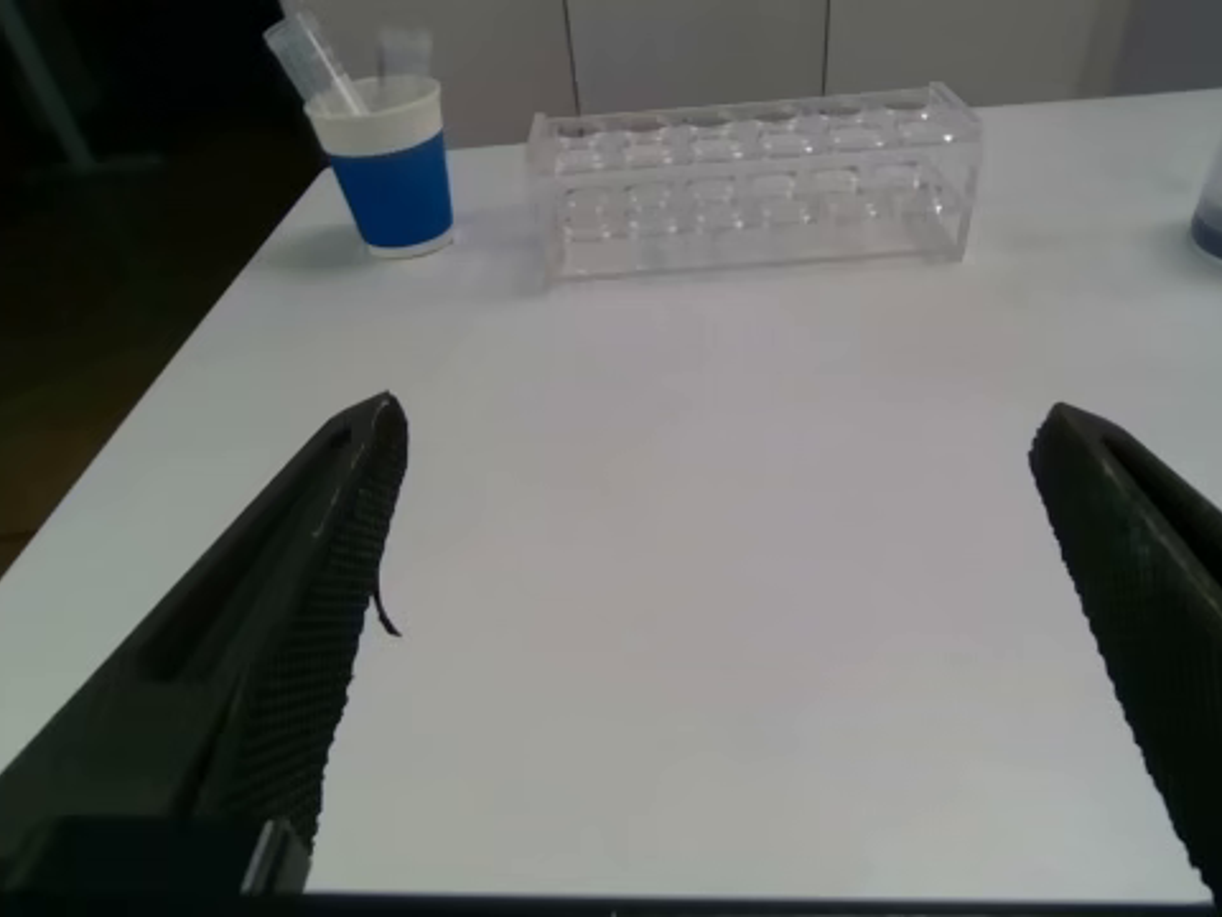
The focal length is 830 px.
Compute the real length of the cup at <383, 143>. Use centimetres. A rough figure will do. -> 11 centimetres.
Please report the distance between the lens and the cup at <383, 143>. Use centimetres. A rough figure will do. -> 46 centimetres.
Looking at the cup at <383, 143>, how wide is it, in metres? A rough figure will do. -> 0.06 metres.
